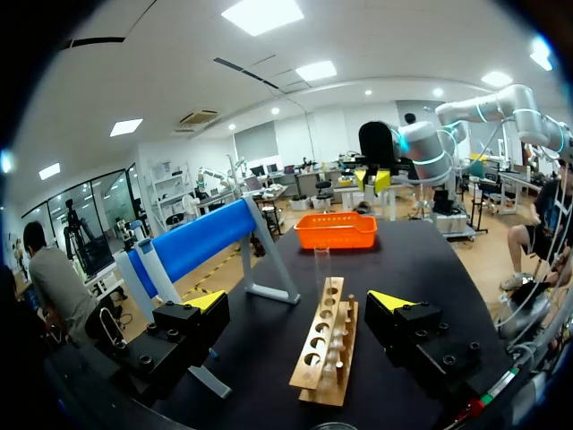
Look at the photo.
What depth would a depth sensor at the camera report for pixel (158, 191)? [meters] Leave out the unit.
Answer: 3.65
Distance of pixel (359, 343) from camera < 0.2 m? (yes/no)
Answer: no
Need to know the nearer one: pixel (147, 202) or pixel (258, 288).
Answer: pixel (258, 288)
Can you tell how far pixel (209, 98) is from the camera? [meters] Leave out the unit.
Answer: 2.57
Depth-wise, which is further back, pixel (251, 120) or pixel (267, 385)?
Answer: pixel (251, 120)
